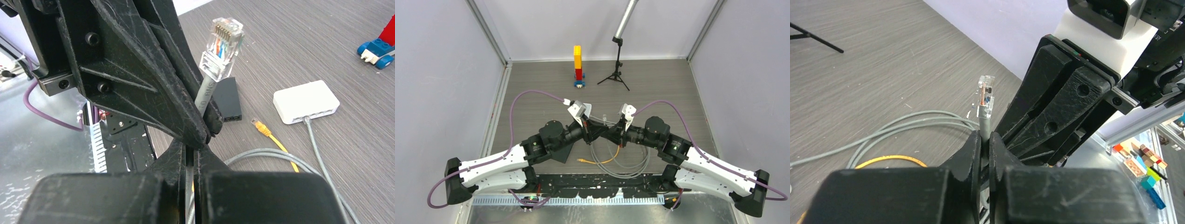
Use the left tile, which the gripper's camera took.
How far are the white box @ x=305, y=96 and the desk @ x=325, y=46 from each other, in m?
approx. 0.176 m
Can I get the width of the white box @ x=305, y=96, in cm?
approx. 7.2 cm
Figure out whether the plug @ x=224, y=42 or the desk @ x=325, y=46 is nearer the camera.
the plug
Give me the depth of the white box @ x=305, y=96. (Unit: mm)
approx. 391 mm
